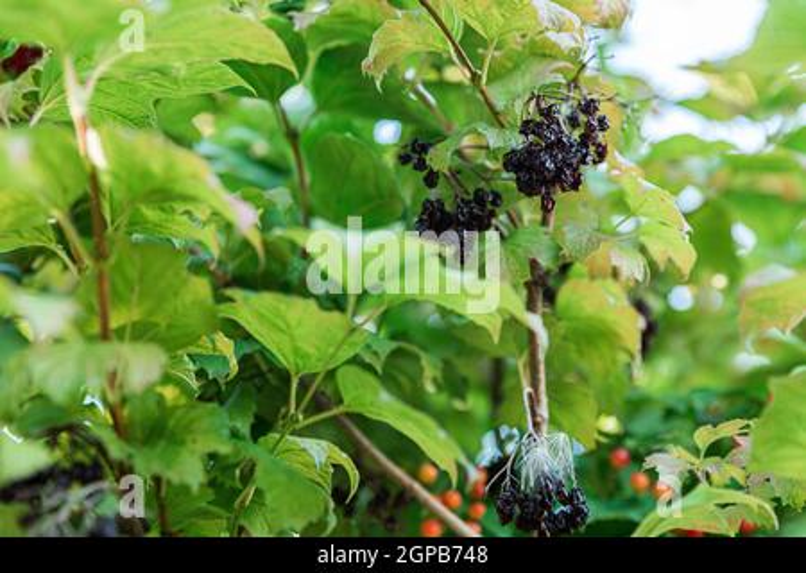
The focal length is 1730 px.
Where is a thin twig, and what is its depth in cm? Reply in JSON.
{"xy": [97, 231], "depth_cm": 73.5}
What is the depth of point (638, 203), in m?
0.948
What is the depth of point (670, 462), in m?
0.880
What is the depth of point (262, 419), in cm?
104.4
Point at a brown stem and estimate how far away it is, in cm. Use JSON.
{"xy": [536, 342], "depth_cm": 97.3}
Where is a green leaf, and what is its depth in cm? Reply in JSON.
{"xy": [165, 181], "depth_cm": 72.2}
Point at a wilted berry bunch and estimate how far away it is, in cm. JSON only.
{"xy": [557, 147], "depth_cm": 88.2}
